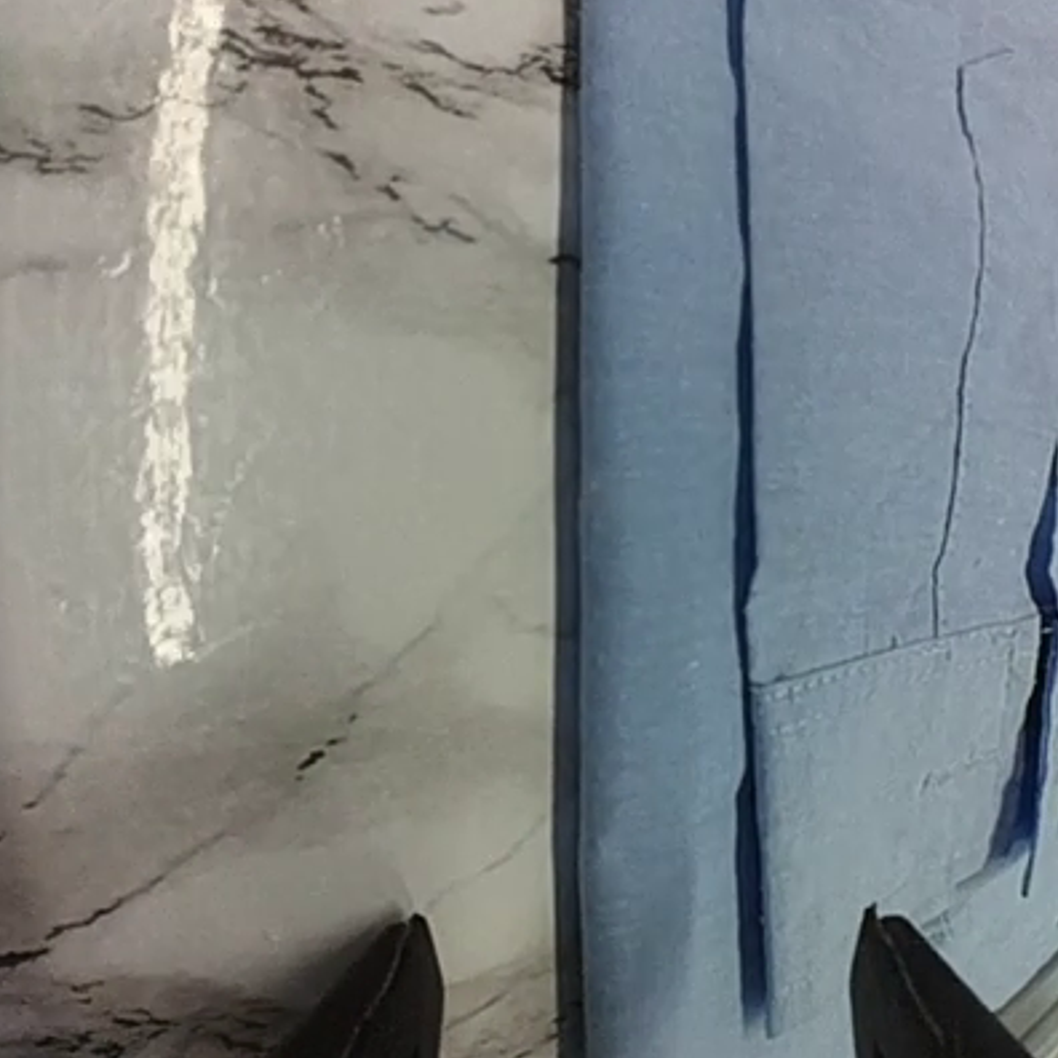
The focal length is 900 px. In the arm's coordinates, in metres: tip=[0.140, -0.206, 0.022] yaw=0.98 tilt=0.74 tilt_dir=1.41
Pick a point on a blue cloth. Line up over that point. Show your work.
Blue cloth: pixel (907, 132)
Where the gripper would land: (551, 900)
Error right in the image ≈ 0.072 m
Error up in the image ≈ 0.105 m
Image right, in the arm's axes = (cos(yaw), sin(yaw)) = (cos(0.98), sin(0.98)) = (0.557, 0.830)
Image up, in the arm's axes = (-sin(yaw), cos(yaw)) = (-0.830, 0.557)
Move = error right × image right + error up × image up = 0.072 × (0.557, 0.830) + 0.105 × (-0.830, 0.557) = (-0.047, 0.118) m
New position = tip + move = (0.140, -0.206) + (-0.047, 0.118) = (0.093, -0.088) m
Length of the move = √((-0.047)² + 0.118²) = 0.127 m
Lined up before moving (within 0.02 m)? 0.127 ≥ 0.02, so no
